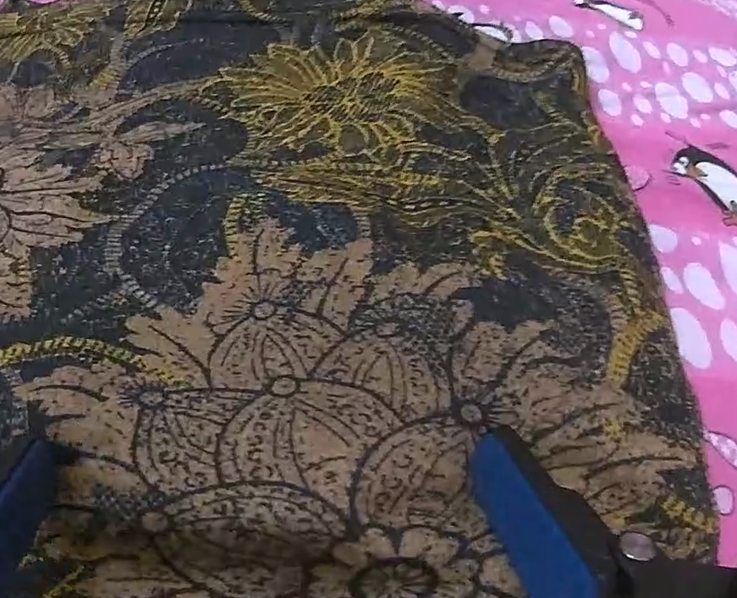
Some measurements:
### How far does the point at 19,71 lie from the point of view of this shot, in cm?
19.9

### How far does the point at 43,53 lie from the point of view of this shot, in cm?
20.3

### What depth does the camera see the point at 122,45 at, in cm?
20.3

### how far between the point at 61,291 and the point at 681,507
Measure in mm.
168

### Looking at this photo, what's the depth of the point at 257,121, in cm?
18.5

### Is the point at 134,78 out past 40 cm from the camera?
no

